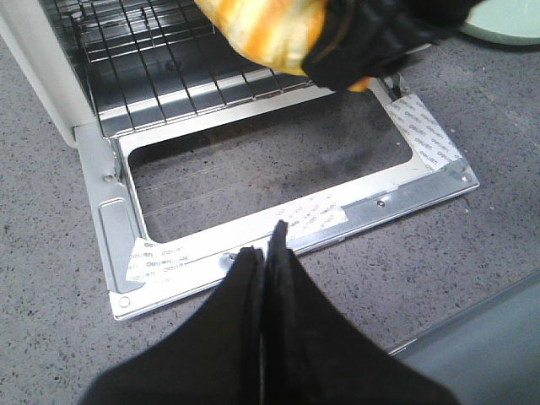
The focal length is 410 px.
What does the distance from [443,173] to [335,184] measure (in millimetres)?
87

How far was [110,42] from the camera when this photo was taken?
1.282 feet

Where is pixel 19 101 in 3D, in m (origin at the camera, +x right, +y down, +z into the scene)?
(-0.243, -0.080, 0.405)

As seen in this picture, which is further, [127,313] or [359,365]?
[127,313]

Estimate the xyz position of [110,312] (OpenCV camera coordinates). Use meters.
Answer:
(-0.114, 0.092, 0.298)

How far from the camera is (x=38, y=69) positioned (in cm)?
27.5

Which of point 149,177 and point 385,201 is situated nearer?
point 385,201

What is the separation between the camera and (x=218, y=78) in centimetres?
36.9

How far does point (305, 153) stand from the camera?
38.0cm

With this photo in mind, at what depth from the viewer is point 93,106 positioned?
334 mm

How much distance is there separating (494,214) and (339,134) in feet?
0.487

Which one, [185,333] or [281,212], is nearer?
[185,333]

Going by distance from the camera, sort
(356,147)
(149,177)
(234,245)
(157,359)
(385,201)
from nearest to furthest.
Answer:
(157,359), (234,245), (385,201), (149,177), (356,147)

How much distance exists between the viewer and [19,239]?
0.326 meters

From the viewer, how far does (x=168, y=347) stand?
6.8 centimetres

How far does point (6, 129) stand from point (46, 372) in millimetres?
228

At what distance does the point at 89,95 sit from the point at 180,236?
5.21 inches

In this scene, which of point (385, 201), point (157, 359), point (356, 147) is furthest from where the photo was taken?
point (356, 147)

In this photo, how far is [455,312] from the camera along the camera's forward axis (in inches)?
12.02

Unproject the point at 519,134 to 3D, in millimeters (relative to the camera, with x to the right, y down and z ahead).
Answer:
(238, -47, 400)

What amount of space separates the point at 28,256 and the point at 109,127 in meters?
0.116

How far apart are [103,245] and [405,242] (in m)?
0.229

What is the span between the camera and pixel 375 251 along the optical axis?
0.330m
